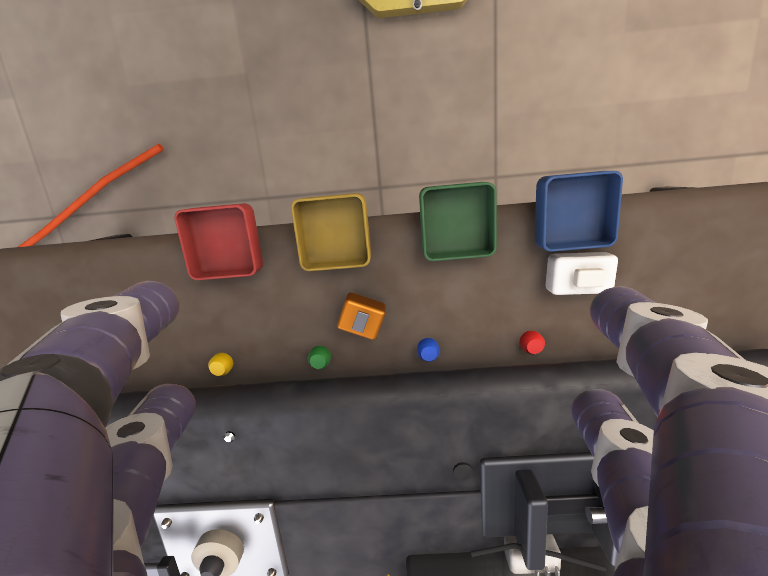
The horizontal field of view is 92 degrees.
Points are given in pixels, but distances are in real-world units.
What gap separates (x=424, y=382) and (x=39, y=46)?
147.5 cm

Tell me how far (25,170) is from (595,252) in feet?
5.29

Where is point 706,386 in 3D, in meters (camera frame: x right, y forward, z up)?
(0.081, 0.094, -0.025)

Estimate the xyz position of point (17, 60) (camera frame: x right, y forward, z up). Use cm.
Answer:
(-107.8, 109.4, 66.9)

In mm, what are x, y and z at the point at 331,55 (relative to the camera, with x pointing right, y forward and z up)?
(-151, 1073, 670)

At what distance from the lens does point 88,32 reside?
1.07m

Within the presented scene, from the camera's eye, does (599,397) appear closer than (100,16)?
Yes

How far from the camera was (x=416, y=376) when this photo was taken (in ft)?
1.49

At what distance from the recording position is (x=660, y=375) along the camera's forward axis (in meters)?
0.12

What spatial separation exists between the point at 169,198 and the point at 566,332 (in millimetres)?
1226

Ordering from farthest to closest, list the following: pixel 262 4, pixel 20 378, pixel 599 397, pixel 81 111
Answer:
pixel 81 111
pixel 262 4
pixel 599 397
pixel 20 378

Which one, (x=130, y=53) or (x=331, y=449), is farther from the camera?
(x=130, y=53)

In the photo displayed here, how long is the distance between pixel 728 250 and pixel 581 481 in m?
0.32

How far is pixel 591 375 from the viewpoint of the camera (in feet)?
1.41

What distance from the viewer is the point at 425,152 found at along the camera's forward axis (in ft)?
3.75

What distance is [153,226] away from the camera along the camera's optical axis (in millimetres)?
1228

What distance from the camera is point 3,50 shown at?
1.09m

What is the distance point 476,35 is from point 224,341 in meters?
1.07

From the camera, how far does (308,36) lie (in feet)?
3.48

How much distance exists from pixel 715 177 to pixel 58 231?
6.929ft

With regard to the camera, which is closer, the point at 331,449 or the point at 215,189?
the point at 331,449

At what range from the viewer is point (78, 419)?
0.274 ft

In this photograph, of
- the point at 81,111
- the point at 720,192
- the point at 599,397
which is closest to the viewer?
the point at 599,397
